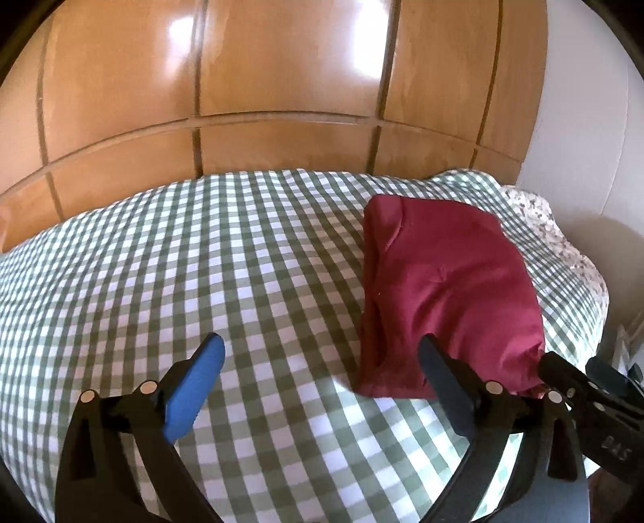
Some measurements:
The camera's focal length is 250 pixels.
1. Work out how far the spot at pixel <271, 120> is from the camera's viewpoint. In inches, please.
Looks like 16.3 in.
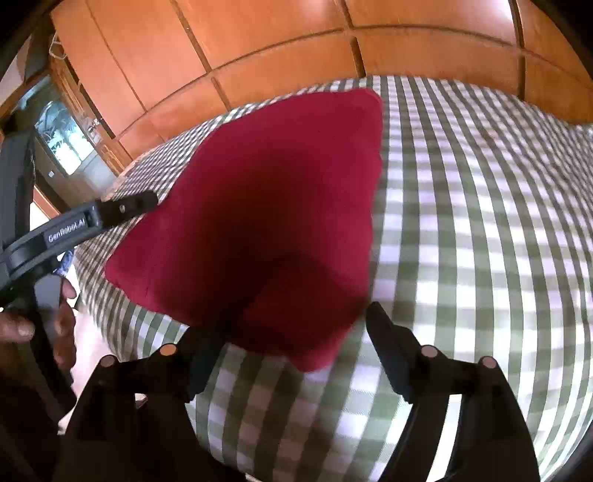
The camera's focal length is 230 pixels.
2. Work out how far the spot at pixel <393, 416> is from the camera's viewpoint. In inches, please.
Looks like 3.6 in.
